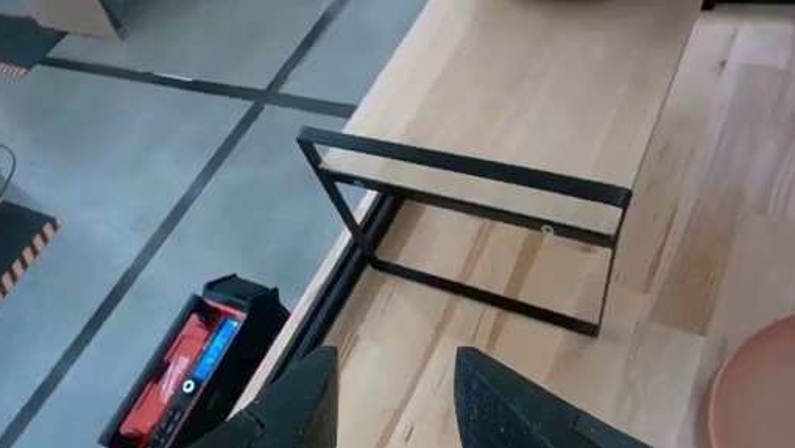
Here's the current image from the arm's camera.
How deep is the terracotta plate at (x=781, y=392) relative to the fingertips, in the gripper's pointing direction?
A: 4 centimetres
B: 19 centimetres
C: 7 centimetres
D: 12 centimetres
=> B
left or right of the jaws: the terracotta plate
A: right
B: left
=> A
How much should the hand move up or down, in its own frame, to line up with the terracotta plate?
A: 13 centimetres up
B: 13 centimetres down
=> B
